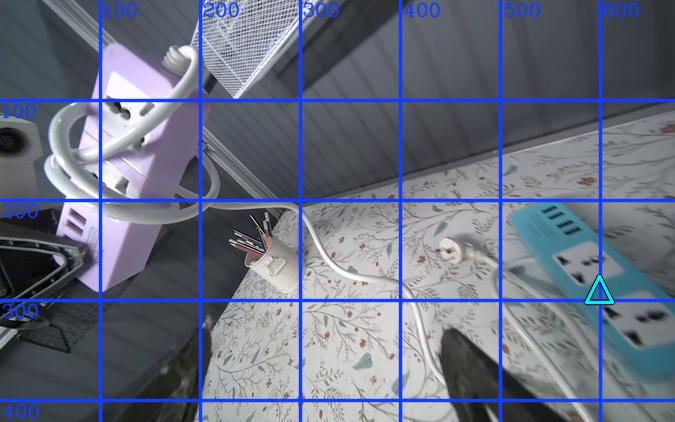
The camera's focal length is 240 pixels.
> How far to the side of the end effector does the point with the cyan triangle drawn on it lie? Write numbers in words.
nine inches right
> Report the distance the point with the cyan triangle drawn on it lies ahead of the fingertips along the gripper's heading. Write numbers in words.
four inches
